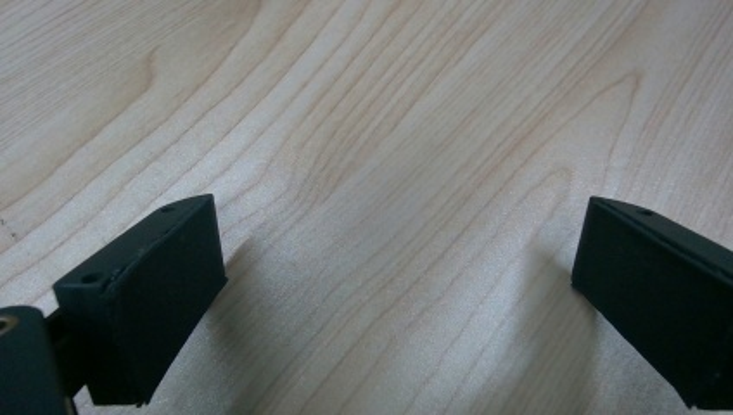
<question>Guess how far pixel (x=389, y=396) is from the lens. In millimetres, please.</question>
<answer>86 mm.</answer>
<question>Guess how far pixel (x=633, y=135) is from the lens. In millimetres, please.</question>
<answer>116 mm.</answer>
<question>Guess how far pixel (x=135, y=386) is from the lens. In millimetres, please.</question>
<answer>60 mm.</answer>
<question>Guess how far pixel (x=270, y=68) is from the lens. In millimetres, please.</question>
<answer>127 mm.</answer>
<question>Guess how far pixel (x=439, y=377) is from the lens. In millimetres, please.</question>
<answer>88 mm.</answer>
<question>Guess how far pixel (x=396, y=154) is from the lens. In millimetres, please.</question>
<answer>113 mm.</answer>
